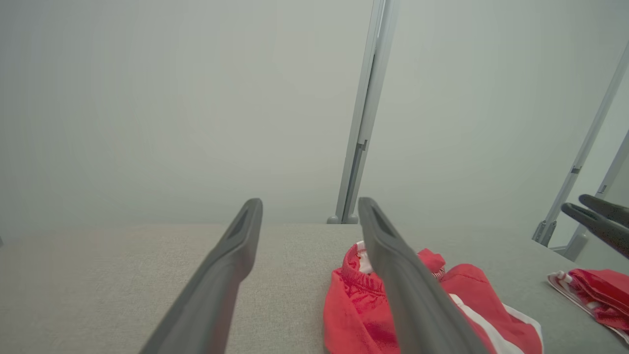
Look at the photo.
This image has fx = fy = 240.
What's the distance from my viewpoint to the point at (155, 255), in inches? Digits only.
13.1

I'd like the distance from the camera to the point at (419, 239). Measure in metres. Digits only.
0.472

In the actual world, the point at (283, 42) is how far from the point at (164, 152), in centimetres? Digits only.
40.5

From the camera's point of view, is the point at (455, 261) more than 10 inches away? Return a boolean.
True

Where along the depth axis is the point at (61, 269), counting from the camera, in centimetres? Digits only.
28.6

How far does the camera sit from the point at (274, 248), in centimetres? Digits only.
38.2

